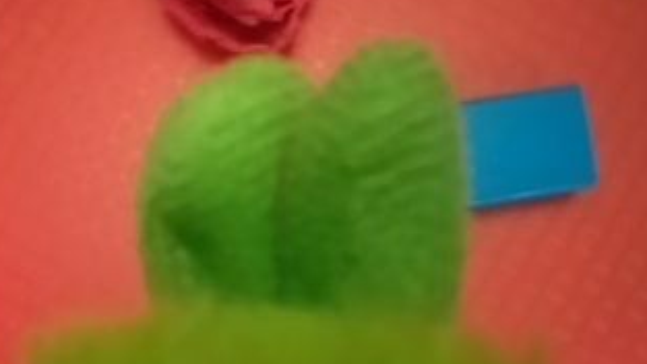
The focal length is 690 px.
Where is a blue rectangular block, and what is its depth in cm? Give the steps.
Position in the image: (530, 137)
Edge pixels: (519, 94), (536, 196)
Size in the image = sqrt((536 - 519)**2 + (196 - 94)**2) = 103 px
Physical size ~ 2.9 cm
Depth = focal length * physical size / size in the image = 690 * 2.9 / 103 = 19.4 cm
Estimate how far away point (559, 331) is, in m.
0.205
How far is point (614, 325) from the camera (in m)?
0.205
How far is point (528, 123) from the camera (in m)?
0.190
